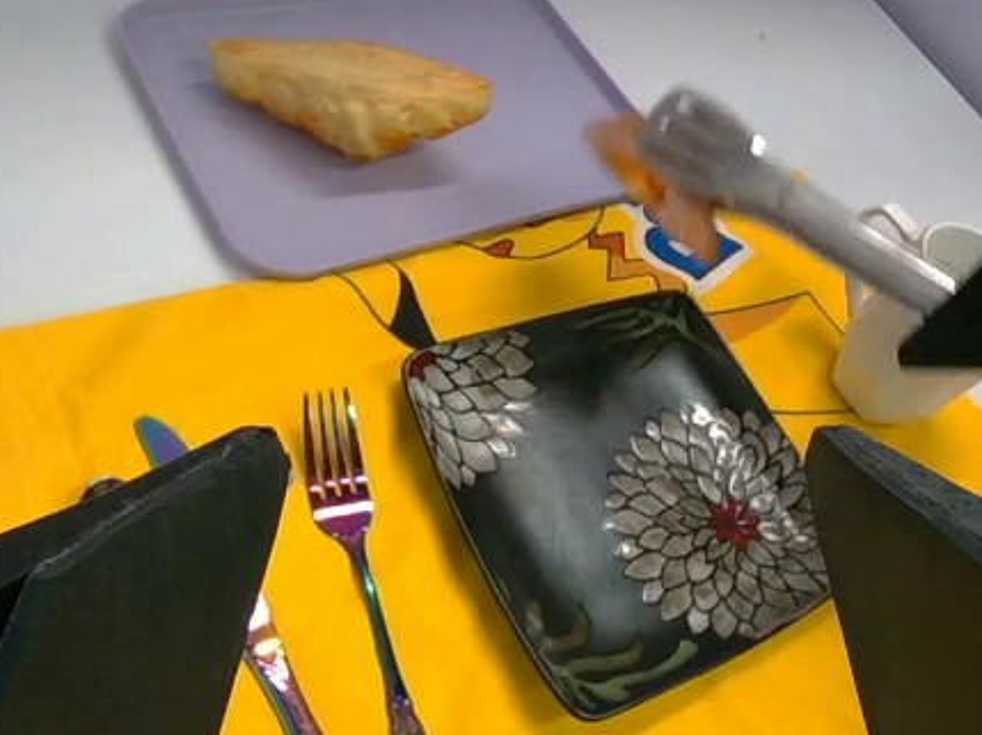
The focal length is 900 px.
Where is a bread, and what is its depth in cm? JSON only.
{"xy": [369, 97], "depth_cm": 48.5}
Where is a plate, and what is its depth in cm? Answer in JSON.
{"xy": [623, 479], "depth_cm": 45.7}
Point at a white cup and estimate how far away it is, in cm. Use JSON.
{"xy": [887, 390], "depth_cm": 52.5}
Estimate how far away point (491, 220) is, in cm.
53.5
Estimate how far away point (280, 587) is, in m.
0.374
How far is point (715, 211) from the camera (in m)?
0.430
